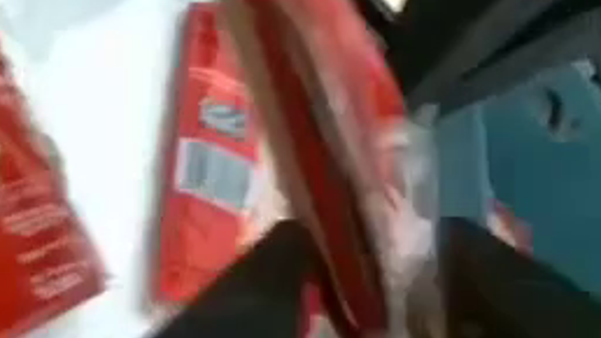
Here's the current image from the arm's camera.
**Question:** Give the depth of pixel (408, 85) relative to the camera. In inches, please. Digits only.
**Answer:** 6.6

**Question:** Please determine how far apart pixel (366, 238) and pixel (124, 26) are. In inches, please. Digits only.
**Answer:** 10.0

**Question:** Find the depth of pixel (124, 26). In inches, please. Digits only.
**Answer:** 12.8

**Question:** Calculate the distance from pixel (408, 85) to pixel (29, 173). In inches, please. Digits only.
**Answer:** 5.1

